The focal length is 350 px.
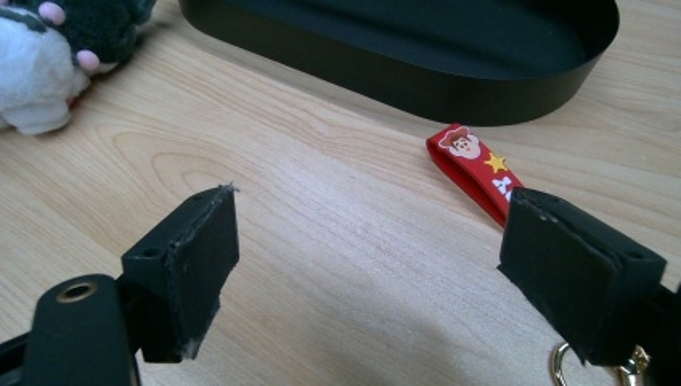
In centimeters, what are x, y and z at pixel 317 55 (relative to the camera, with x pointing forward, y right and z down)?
(19.4, -1.3, -7.6)

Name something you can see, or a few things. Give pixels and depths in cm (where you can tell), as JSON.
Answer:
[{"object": "strap", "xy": [473, 164], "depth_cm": 15.0}, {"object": "gold ring", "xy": [562, 365]}]

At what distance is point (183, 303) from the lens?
0.220 feet

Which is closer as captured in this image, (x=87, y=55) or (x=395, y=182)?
(x=395, y=182)

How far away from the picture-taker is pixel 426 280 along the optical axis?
0.446 ft

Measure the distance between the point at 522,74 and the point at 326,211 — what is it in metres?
0.144

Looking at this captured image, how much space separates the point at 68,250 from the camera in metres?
0.146

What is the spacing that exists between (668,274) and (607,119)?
0.284 feet

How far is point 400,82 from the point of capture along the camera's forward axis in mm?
177

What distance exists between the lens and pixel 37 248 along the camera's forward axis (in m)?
0.147

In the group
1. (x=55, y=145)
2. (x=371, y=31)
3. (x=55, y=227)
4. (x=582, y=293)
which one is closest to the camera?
(x=582, y=293)

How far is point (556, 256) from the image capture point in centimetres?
7.6

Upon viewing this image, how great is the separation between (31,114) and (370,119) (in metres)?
0.167

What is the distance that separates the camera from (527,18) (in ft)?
0.771

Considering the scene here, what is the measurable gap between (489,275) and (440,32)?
0.539ft

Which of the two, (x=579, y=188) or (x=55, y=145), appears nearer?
(x=579, y=188)

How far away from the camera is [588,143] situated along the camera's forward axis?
0.174m

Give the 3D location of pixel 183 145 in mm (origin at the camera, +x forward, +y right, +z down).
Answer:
(179, -80, -24)
